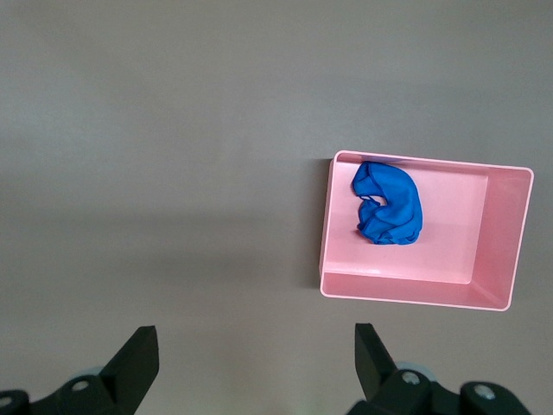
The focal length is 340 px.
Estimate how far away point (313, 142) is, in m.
0.63
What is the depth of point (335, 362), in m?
0.69
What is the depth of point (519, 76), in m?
0.61
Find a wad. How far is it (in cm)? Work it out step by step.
Position in the image: (387, 204)
Edge pixels: (360, 207), (418, 198)
Span in the image = sqrt((418 - 360)^2 + (207 - 198)^2) = 59 px
Physical span: about 10.4 cm
Depth = focal length * physical span / span in the image = 340 * 10.4 / 59 = 59.9 cm
